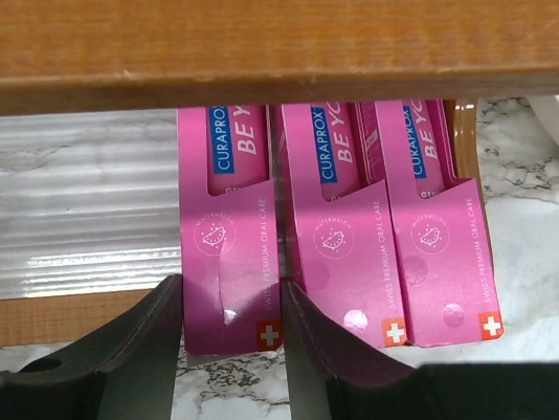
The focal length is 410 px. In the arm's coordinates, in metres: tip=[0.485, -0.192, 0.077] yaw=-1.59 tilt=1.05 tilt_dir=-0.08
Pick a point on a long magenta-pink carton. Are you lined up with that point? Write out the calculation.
Long magenta-pink carton: at (227, 229)
Where the gripper would land if it went straight down: (235, 292)
Offset right in the image ≈ -0.004 m
Offset up in the image ≈ 0.019 m
Image right, in the arm's axes = (cos(yaw), sin(yaw)) = (cos(-1.59), sin(-1.59)) = (-0.019, -1.000)
Image up, in the arm's axes = (-sin(yaw), cos(yaw)) = (1.000, -0.019)
Move = offset right * image right + offset up * image up = -0.004 * (-0.019, -1.000) + 0.019 * (1.000, -0.019) = (0.019, 0.004) m
Goal = tip + move = (0.485, -0.192) + (0.019, 0.004) = (0.504, -0.188) m
Distance to move = sqrt(0.019^2 + 0.004^2) = 0.019 m
Lined up (within 0.02 m)? 0.019 < 0.02, so yes
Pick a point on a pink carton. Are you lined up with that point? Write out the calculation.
Pink carton: at (451, 304)
Where the gripper would land if it went straight down: (235, 292)
Offset right in the image ≈ 0.080 m
Offset up in the image ≈ -0.004 m
Image right, in the arm's axes = (cos(yaw), sin(yaw)) = (cos(-1.59), sin(-1.59)) = (-0.019, -1.000)
Image up, in the arm's axes = (-sin(yaw), cos(yaw)) = (1.000, -0.019)
Move = offset right * image right + offset up * image up = 0.080 * (-0.019, -1.000) + (-0.004) * (1.000, -0.019) = (-0.006, -0.080) m
Goal = tip + move = (0.485, -0.192) + (-0.006, -0.080) = (0.479, -0.272) m
Distance to move = sqrt((-0.006)^2 + (-0.080)^2) = 0.080 m
Lined up (within 0.02 m)? 0.080 >= 0.02, so no
